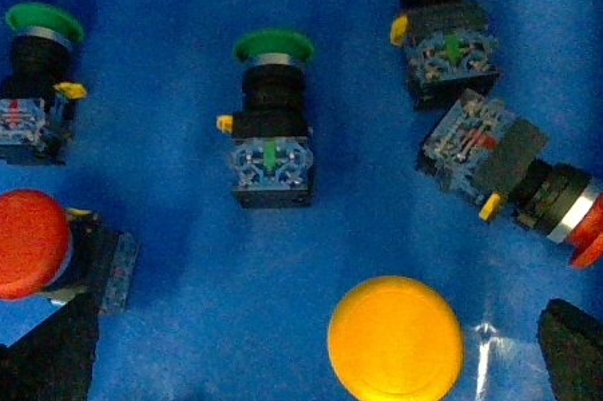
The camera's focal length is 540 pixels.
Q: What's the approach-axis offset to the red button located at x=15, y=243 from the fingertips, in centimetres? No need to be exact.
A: 6 cm
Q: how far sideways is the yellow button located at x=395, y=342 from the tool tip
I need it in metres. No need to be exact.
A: right by 0.03 m
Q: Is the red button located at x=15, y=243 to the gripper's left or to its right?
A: left
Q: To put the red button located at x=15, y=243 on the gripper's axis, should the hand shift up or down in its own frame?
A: down
